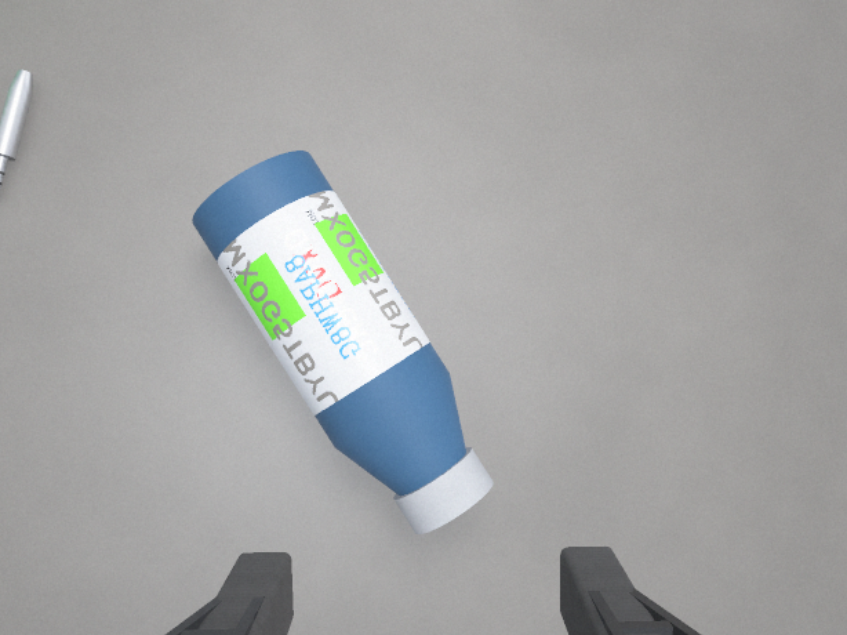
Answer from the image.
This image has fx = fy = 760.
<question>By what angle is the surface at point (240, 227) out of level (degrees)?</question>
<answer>30</answer>
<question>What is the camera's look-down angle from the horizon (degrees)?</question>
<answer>79</answer>
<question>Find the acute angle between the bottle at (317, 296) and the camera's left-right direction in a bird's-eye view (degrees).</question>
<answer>57</answer>
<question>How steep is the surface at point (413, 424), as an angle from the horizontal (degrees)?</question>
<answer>21</answer>
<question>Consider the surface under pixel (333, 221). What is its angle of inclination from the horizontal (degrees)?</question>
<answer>41</answer>
